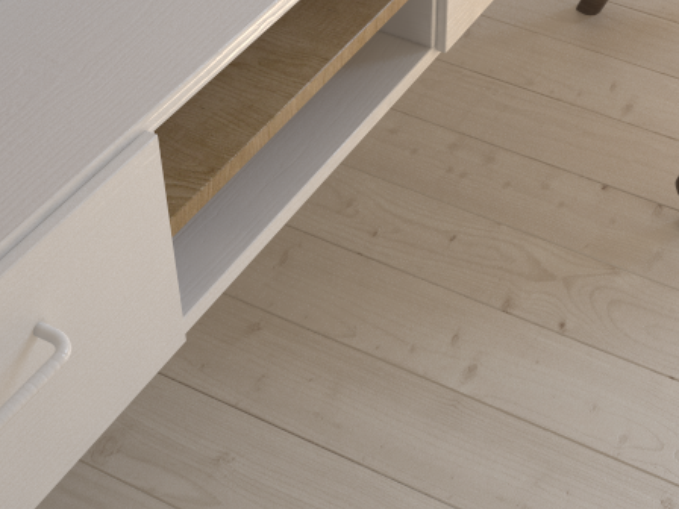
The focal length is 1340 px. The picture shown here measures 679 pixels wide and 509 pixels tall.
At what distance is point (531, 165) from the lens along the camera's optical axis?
147cm

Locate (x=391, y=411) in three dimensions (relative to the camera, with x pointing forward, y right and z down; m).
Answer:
(1.24, 0.05, 0.14)

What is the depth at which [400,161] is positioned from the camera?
4.86ft

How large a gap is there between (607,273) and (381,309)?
0.23 m

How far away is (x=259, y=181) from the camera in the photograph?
42.9 inches

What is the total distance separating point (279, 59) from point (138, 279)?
0.79 ft

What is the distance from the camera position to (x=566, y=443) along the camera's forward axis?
3.95ft

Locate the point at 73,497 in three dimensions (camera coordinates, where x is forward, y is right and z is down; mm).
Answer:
(1186, -222, 203)

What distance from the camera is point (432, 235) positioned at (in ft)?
4.59

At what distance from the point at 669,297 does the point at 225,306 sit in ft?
1.45

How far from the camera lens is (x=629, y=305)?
4.34 feet

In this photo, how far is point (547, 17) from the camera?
1.68m

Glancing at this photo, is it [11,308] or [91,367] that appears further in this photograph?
[91,367]

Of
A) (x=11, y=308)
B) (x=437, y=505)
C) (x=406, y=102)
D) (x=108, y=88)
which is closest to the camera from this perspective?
(x=11, y=308)

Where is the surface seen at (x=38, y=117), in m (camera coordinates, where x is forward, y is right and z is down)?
(0.84, -0.18, -0.09)

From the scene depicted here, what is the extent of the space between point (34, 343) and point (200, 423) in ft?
1.44

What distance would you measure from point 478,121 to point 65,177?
2.62 feet

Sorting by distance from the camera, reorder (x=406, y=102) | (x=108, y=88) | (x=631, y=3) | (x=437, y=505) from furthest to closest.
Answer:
(x=631, y=3) > (x=406, y=102) > (x=437, y=505) > (x=108, y=88)

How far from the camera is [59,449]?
0.88m

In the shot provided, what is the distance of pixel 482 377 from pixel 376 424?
4.4 inches

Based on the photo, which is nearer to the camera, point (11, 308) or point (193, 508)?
point (11, 308)

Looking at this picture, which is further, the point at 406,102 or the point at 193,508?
the point at 406,102

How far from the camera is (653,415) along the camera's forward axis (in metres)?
1.22
